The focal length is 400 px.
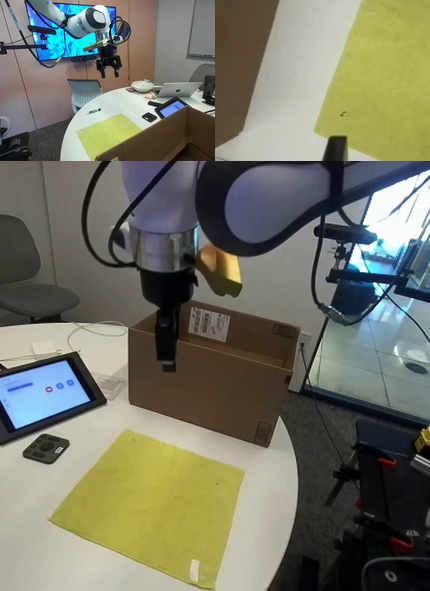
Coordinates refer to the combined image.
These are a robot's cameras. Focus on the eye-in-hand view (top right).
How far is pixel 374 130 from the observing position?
22.11 inches

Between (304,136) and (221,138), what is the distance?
11.8cm

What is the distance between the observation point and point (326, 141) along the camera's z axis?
0.596m

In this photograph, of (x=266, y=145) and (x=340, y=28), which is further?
(x=266, y=145)

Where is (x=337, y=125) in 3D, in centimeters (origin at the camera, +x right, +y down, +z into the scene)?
(2.2, 6.6, 58.3)

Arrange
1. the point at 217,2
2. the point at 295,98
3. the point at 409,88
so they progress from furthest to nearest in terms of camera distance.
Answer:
1. the point at 295,98
2. the point at 409,88
3. the point at 217,2

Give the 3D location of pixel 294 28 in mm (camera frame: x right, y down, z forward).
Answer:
(-39, -75, 583)

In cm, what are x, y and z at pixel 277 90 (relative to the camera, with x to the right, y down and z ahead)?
(-6.6, 1.6, 61.1)

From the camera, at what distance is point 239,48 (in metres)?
0.535

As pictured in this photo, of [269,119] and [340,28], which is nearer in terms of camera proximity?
[340,28]

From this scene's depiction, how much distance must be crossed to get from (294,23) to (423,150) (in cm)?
25.8

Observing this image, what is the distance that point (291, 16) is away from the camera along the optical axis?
0.582m

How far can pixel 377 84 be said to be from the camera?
1.801 feet

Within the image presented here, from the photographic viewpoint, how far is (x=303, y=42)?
582 mm

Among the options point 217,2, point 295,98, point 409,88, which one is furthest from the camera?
point 295,98

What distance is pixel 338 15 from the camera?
0.555 m

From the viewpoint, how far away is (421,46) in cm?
51.7

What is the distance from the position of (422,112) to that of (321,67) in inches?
6.23

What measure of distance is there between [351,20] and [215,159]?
1.067 feet

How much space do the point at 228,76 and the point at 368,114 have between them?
0.195 m

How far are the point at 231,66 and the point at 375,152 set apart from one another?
0.755ft

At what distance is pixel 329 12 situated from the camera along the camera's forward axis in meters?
0.559
